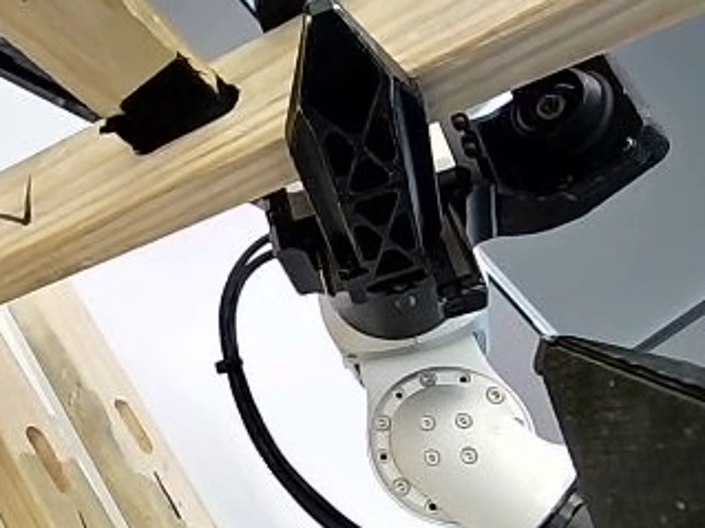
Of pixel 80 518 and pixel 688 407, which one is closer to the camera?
pixel 688 407

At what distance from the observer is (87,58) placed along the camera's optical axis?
15.6 centimetres

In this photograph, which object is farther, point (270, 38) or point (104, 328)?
point (104, 328)

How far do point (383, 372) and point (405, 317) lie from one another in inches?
1.49

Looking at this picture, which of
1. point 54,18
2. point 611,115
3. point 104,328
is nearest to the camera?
point 54,18

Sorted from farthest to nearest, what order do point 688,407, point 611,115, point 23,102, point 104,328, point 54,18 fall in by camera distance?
point 23,102 → point 104,328 → point 611,115 → point 54,18 → point 688,407

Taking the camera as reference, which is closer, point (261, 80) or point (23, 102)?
point (261, 80)

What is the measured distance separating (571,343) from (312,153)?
8.5cm

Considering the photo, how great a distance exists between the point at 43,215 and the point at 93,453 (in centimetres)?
15.4

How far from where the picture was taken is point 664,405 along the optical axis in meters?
0.074

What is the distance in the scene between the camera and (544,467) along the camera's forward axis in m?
0.275

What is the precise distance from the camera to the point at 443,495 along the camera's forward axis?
278 mm

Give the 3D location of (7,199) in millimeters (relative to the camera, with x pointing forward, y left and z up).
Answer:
(196, 107, 20)

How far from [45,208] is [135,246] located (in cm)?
2.9

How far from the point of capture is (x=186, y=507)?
0.307m

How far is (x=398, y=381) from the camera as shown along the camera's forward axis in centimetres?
28.3

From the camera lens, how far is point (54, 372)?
31.1 centimetres

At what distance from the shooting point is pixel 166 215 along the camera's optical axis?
0.181 metres

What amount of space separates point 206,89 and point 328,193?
0.137 ft

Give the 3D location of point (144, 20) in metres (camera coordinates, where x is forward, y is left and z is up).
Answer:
(0.155, 0.049, 0.058)

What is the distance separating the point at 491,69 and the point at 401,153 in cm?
2.7

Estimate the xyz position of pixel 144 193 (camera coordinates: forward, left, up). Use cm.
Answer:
(17.7, 5.6, 1.9)

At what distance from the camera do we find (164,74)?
165mm
